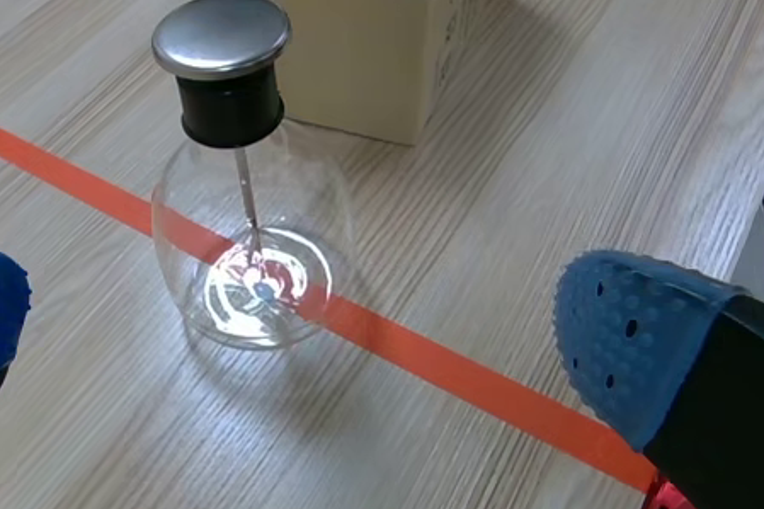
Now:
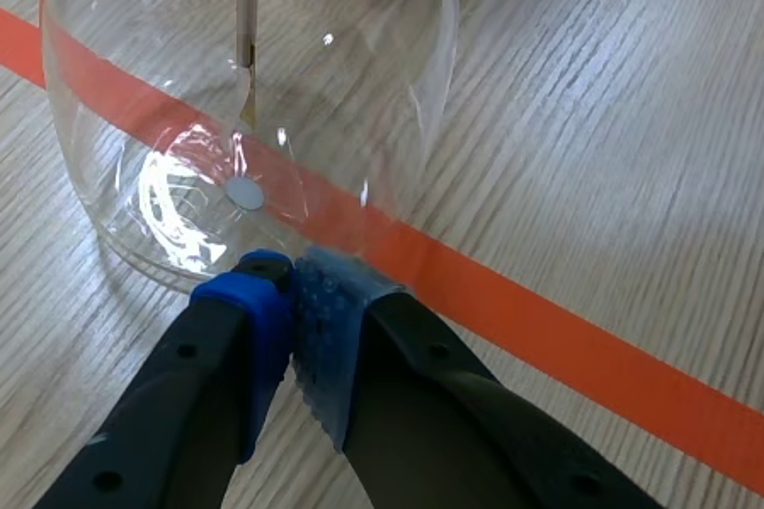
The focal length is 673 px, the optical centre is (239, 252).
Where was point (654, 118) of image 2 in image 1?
[516, 230]
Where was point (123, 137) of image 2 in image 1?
[196, 263]
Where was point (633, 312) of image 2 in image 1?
[488, 347]
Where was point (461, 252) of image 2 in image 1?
[388, 318]
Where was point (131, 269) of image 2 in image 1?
[202, 336]
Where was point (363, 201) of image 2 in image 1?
[330, 292]
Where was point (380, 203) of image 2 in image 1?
[341, 292]
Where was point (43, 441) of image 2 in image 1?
[156, 427]
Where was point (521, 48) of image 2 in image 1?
[436, 191]
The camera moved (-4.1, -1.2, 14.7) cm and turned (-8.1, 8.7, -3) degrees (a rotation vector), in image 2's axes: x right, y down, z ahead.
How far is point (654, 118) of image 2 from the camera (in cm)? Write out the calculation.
Match in image 1: (516, 230)
Lens distortion: small
Without the rotation = (516, 230) rotated by (8.1, -8.7, 3) degrees = (409, 148)
Parallax in x = 409 - 654 = -245 px
Pixels from centre = 409 - 239 = 170 px
Depth = (focal length * move right - pixels from centre * move ahead) / parallax = (673 * (-4.1) - 170 * 14.7) / (-245) = (-2759.3 - 2499) / (-245) = -5258.3 / (-245) = 21.5 cm
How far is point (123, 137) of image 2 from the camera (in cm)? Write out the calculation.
Match in image 1: (196, 263)
Lens distortion: small
Without the rotation = (196, 263) rotated by (8.1, -8.7, 3) degrees = (93, 161)
Parallax in x = 93 - 123 = -30 px
Pixels from centre = 93 - 239 = -146 px
Depth = (focal length * move right - pixels from centre * move ahead) / parallax = (673 * (-4.1) - (-146) * 14.7) / (-30) = (-2759.3 - (-2146.2)) / (-30) = -613.1 / (-30) = 20.4 cm
